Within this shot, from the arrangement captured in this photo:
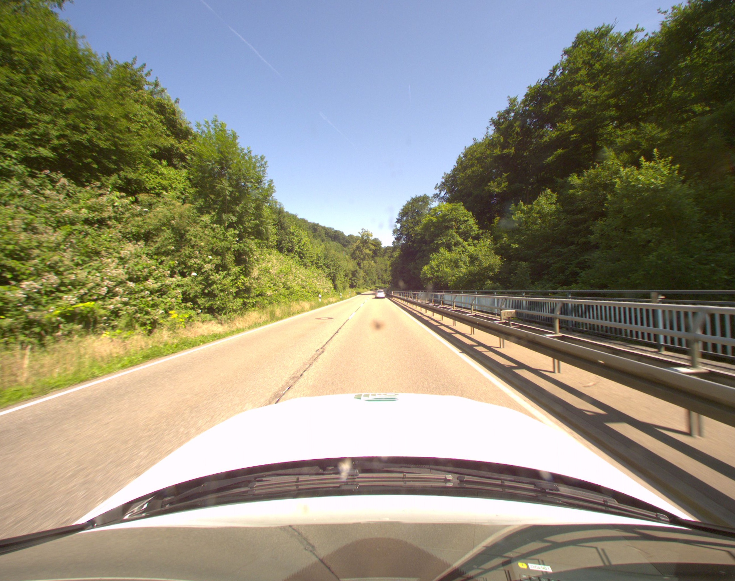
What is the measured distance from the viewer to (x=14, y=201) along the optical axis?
7.36m

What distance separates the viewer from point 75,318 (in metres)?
6.55

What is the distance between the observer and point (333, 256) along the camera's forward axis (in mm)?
45316

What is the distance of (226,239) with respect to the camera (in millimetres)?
11190

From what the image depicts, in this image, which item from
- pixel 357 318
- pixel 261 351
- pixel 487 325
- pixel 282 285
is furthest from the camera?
pixel 282 285

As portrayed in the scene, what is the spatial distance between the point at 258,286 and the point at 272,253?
15.4 metres

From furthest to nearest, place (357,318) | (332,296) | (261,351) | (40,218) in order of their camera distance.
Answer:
1. (332,296)
2. (357,318)
3. (40,218)
4. (261,351)

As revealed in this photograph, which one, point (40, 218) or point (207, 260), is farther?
point (207, 260)

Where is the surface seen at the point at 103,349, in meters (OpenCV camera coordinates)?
(-5.93, 1.33, 6.06)

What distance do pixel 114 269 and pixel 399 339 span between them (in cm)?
878

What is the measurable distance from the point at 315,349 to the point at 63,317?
5678 mm

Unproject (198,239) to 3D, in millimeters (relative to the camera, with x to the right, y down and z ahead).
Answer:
(-6806, -1917, 10727)

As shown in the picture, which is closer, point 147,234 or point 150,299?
point 150,299

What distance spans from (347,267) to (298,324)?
4400cm

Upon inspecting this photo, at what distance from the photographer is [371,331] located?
10225 millimetres

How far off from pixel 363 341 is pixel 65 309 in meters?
7.15

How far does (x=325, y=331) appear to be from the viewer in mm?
10527

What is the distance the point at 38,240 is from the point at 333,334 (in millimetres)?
7699

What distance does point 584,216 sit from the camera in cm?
2412

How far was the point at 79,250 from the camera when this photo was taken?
26.1ft

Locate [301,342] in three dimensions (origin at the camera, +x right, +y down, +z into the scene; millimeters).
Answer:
(-2182, 1621, 8384)

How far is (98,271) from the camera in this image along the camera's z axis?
7.76 m

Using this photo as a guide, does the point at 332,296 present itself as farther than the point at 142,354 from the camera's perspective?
Yes
